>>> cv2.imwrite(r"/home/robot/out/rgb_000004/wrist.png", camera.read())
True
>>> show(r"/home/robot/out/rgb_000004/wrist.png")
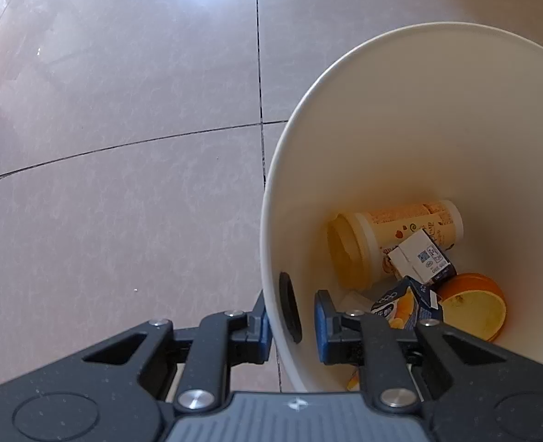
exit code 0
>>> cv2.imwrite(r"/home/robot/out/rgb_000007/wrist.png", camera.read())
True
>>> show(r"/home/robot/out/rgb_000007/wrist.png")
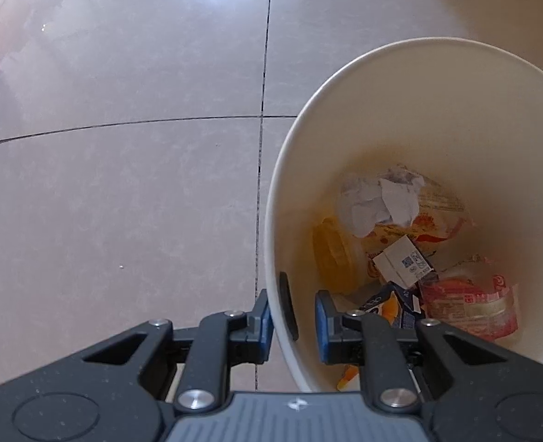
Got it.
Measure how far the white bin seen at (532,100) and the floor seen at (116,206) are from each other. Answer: 0.459 meters
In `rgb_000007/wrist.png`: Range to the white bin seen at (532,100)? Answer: 0.166 meters
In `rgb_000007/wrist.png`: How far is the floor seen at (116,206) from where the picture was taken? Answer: 0.426 meters
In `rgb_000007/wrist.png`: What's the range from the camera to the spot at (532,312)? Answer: 0.211 meters
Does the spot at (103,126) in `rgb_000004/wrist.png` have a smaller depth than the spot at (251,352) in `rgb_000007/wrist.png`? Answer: nope
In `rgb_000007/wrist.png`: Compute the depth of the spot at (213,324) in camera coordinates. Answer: 0.097 meters
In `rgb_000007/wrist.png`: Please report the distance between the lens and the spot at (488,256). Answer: 0.287 meters
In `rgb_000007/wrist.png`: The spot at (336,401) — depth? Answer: 0.061 meters
